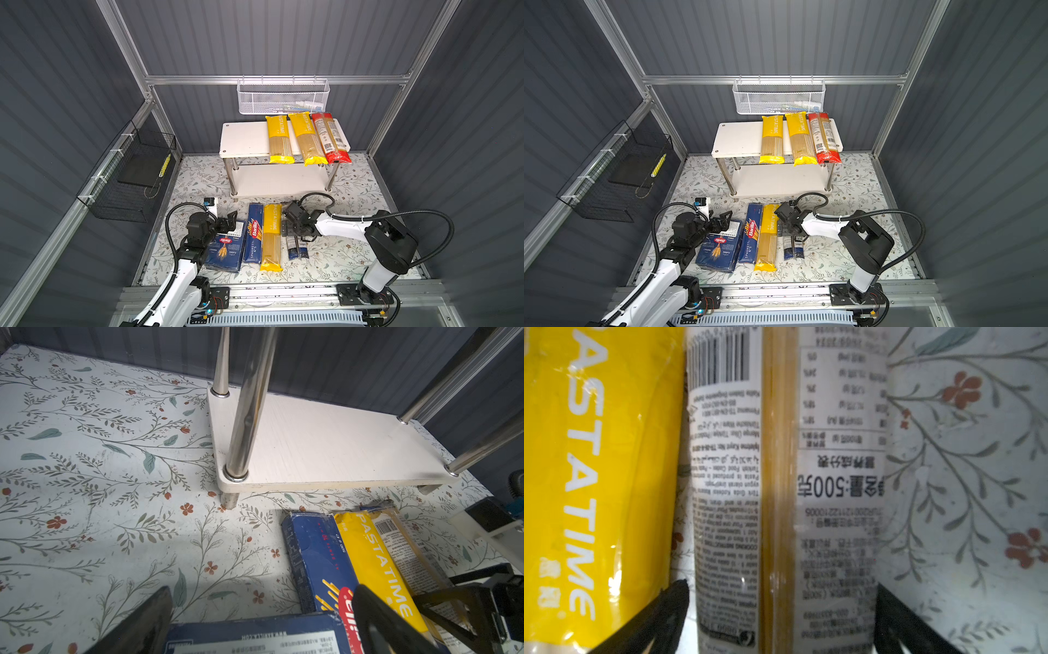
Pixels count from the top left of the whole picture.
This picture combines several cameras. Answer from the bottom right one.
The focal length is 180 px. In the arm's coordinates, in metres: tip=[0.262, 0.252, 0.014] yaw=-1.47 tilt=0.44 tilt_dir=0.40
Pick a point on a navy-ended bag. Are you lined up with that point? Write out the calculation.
Navy-ended bag: pixel (779, 468)
Going straight down, the gripper lands at: (774, 590)
Error right in the image: about 0.005 m
Error up in the image: about 0.058 m
Image right, in the arm's axes = (cos(yaw), sin(yaw)) = (cos(-1.47), sin(-1.47)) = (0.101, -0.995)
Image up, in the arm's axes = (-sin(yaw), cos(yaw)) = (0.995, 0.101)
Move = error right * image right + error up * image up = 0.005 * (0.101, -0.995) + 0.058 * (0.995, 0.101) = (0.058, 0.001) m
Goal = tip + move = (0.262, 0.252) + (0.058, 0.001) = (0.320, 0.253) m
Length of the move = sqrt(0.058^2 + 0.001^2) = 0.058 m
Lined up (within 0.02 m)? 0.058 >= 0.02, so no
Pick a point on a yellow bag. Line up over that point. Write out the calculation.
Yellow bag: pixel (595, 468)
Going straight down, the gripper lands at: (774, 590)
Error right in the image: about -0.068 m
Error up in the image: about 0.058 m
Image right, in the arm's axes = (cos(yaw), sin(yaw)) = (cos(-1.47), sin(-1.47)) = (0.101, -0.995)
Image up, in the arm's axes = (-sin(yaw), cos(yaw)) = (0.995, 0.101)
Move = error right * image right + error up * image up = -0.068 * (0.101, -0.995) + 0.058 * (0.995, 0.101) = (0.051, 0.074) m
Goal = tip + move = (0.262, 0.252) + (0.051, 0.074) = (0.313, 0.326) m
Length of the move = sqrt(0.051^2 + 0.074^2) = 0.090 m
Lined up before the move (within 0.02 m)? 0.090 >= 0.02, so no
